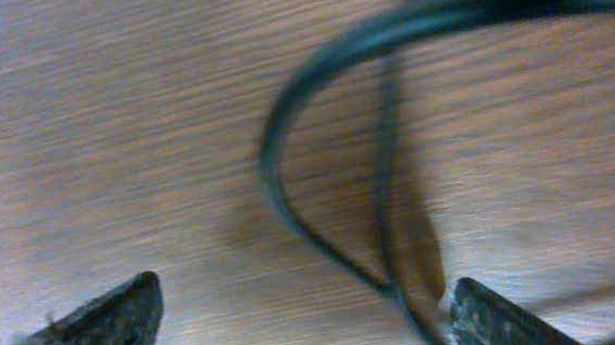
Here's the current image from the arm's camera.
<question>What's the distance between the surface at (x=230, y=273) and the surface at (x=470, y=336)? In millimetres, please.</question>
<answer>71 millimetres</answer>
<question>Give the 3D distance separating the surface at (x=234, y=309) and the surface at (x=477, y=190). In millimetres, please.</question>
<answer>85 millimetres</answer>
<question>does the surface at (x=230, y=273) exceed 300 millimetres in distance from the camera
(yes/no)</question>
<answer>no</answer>
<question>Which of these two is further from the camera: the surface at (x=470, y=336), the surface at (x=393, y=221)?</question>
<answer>the surface at (x=393, y=221)</answer>
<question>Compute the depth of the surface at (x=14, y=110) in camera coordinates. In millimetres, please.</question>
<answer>124 millimetres</answer>
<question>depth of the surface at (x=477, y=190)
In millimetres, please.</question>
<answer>105 millimetres</answer>
